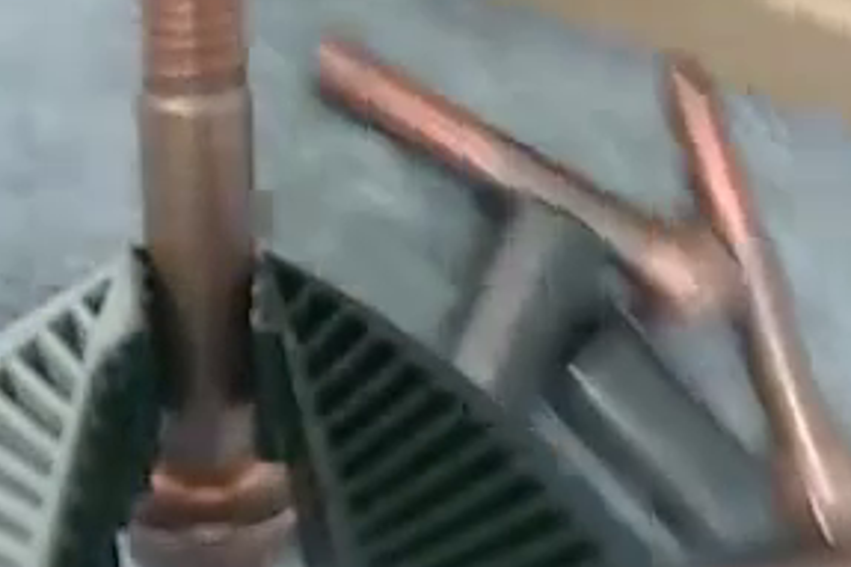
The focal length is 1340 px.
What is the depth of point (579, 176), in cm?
19.4
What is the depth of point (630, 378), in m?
0.186
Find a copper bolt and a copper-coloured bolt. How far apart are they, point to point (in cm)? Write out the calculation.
Copper bolt: at (680, 262), depth ≈ 19.1 cm
Copper-coloured bolt: at (810, 455), depth ≈ 19.4 cm
Difference in the image plane ≈ 3.4 cm
Depth difference = 19.4 - 19.1 = 0.3 cm
Total distance = √(difference in the image plane² + depth difference²) = √(3.4² + 0.3²) = 3.4 cm
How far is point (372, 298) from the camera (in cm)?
19.6
